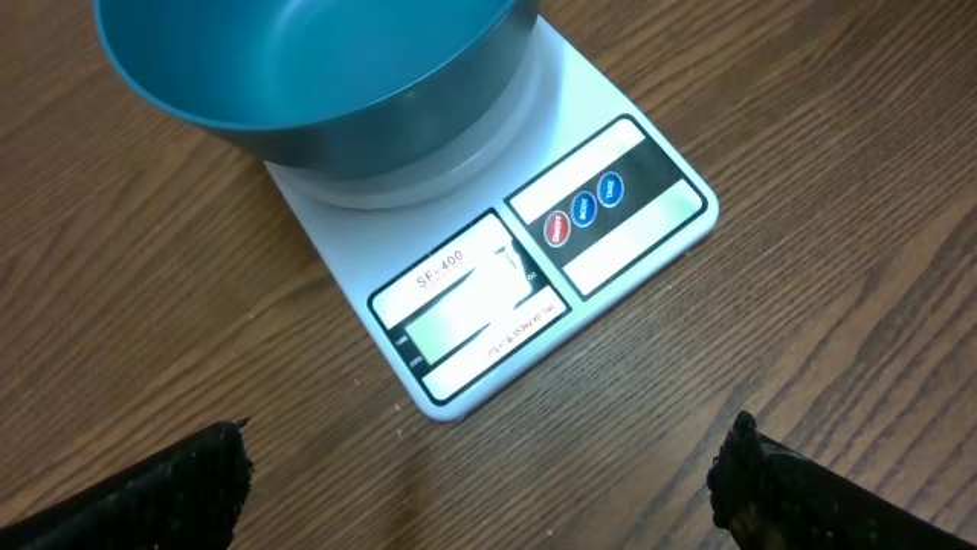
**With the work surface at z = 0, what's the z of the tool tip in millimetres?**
114

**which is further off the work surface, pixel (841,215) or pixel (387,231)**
pixel (387,231)

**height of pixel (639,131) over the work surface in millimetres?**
21

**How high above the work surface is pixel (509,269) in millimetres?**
18

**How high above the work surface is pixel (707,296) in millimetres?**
0

